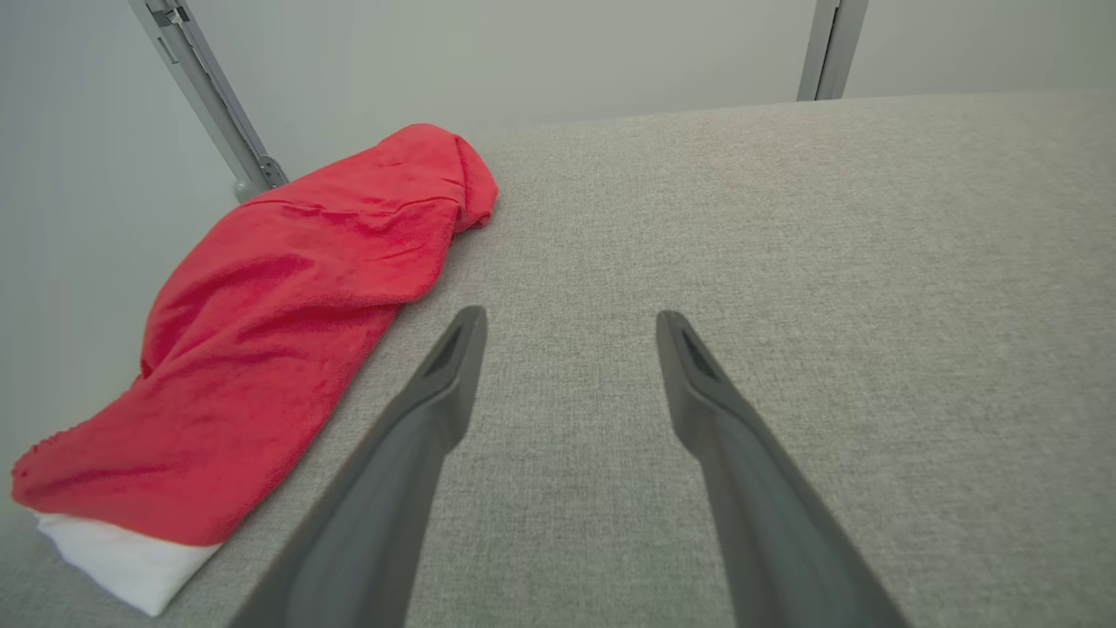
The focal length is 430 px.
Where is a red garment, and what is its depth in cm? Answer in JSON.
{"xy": [281, 299], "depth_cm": 16.8}
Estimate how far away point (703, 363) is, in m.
0.087
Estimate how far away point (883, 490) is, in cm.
13.0
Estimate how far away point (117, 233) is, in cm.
49.2
